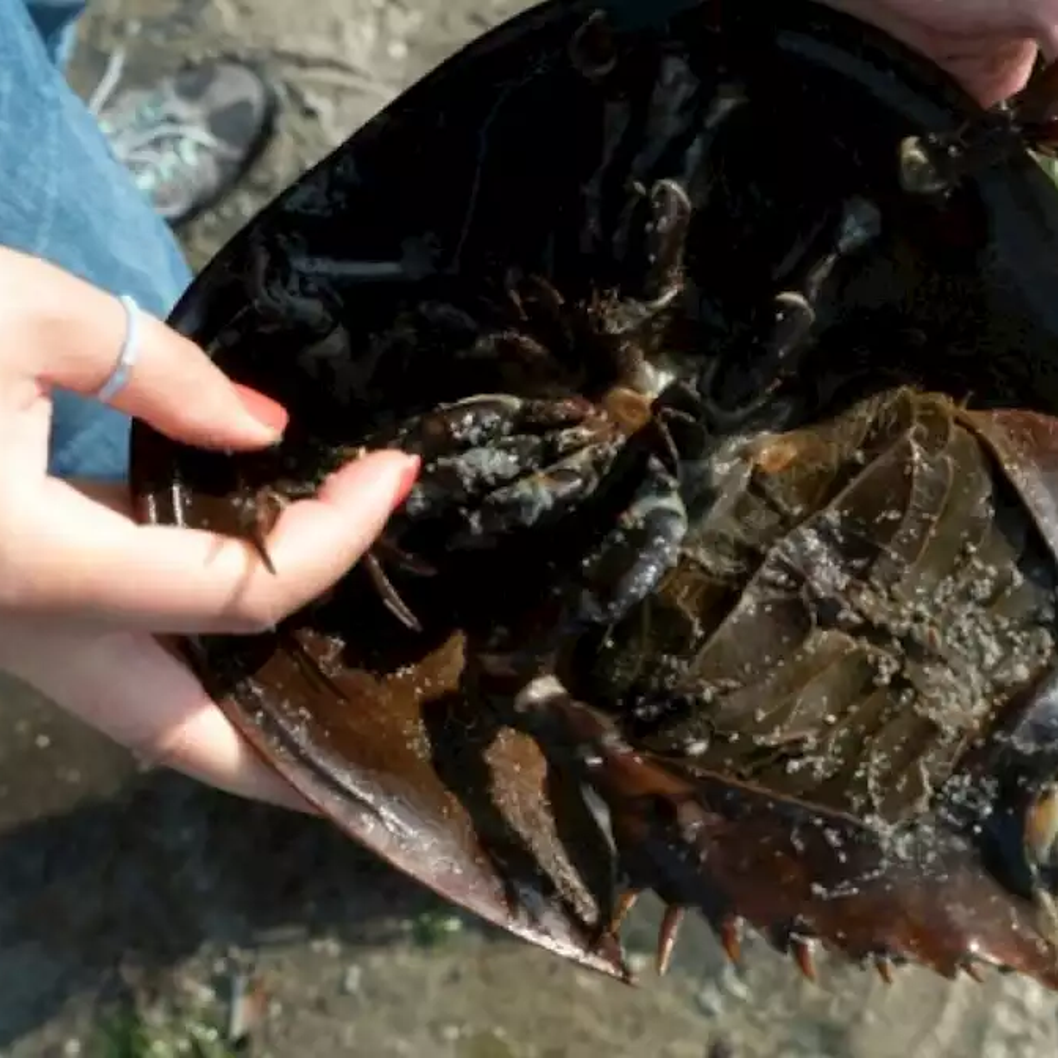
[request] What is the distance between the camera and the sneaker, in mm?
[reply] 1144
[request] Nearer to camera: point [1043, 3], or point [169, 25]?
[reply] point [1043, 3]
[request] Quick one: depth of point [728, 444], in mm?
[reply] 805
[request] Calculate the distance from the sneaker at [188, 131] to point [728, 444]. Report lengths in mm.
[reply] 439
[request] Estimate how far from the lens point [416, 219] is. Report lengths in mm.
[reply] 782
